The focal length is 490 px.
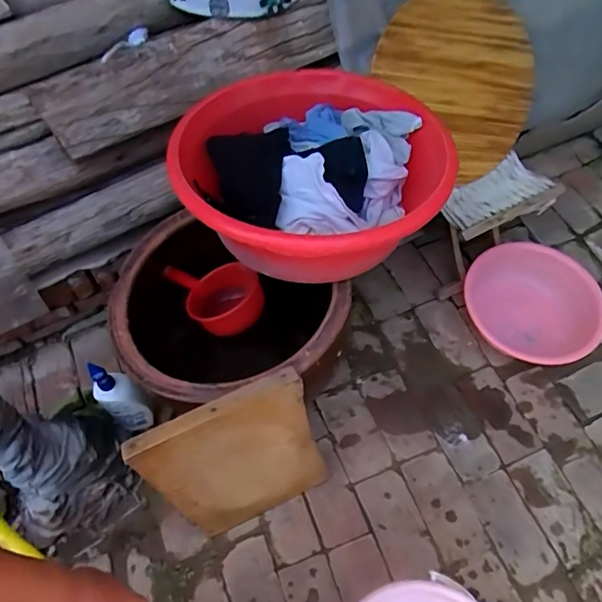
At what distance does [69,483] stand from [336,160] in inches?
34.96

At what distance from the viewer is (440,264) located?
152.1 cm

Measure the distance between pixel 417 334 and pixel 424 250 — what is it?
30.2 centimetres

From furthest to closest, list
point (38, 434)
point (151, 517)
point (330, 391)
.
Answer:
point (330, 391)
point (151, 517)
point (38, 434)

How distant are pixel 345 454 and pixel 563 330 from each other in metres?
0.670

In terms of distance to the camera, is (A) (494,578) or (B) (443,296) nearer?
(A) (494,578)

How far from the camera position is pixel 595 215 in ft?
5.362

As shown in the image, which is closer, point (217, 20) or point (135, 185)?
point (217, 20)

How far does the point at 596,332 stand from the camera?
1258mm

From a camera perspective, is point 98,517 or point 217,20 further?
point 98,517

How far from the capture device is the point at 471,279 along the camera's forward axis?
1387 millimetres

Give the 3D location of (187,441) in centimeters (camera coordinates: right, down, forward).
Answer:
(-19.3, 24.0, 82.7)

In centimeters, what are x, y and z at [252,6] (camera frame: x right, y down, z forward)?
(-10.6, -64.2, 105.7)

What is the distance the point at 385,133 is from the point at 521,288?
62.2cm

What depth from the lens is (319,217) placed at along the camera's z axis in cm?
89.0

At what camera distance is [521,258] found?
1.321 metres

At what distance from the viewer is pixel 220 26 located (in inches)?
41.43

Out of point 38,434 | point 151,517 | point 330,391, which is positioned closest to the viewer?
point 38,434

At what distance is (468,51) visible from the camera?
1236mm

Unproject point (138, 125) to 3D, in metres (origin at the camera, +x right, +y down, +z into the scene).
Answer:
(-0.357, -0.385, 1.068)

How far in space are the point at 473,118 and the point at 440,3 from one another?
0.289 metres

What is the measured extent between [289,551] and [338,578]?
0.416 feet

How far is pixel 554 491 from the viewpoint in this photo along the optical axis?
1.197 meters
